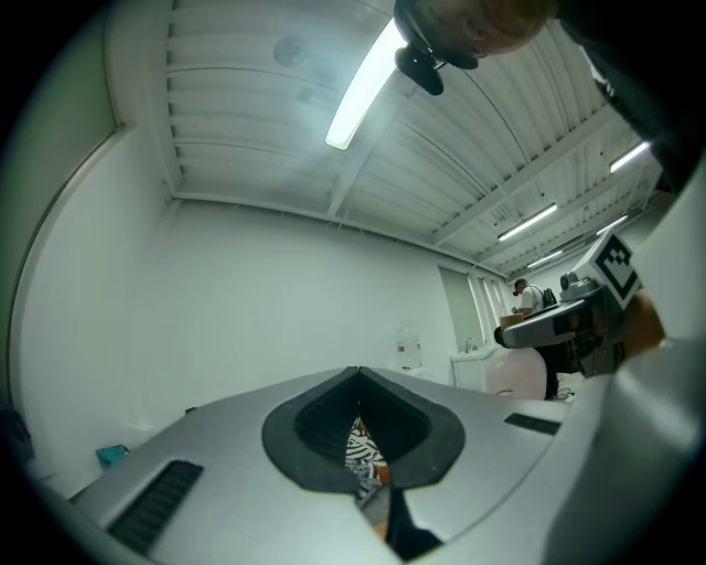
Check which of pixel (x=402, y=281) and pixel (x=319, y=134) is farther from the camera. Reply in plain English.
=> Pixel (x=402, y=281), by depth.
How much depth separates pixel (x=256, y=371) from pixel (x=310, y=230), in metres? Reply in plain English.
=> Close to 0.78 meters.
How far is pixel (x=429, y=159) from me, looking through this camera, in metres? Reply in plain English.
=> Somewhere near 1.49 meters.
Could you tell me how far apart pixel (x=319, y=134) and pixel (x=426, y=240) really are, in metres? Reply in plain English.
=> approx 2.28 meters
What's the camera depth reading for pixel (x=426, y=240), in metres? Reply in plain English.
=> 2.74 meters or so.
